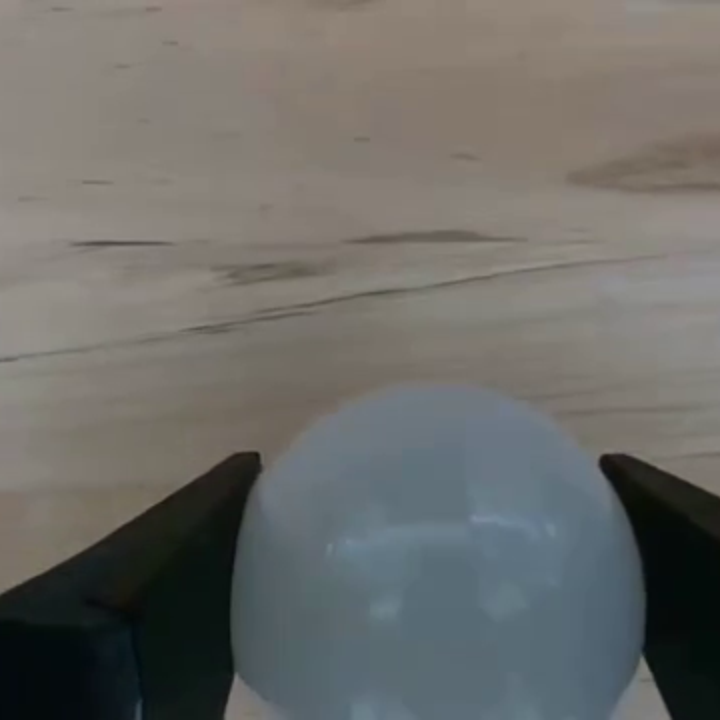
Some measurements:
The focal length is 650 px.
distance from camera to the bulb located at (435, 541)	76 millimeters.
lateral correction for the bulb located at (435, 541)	Left 3 millimeters.
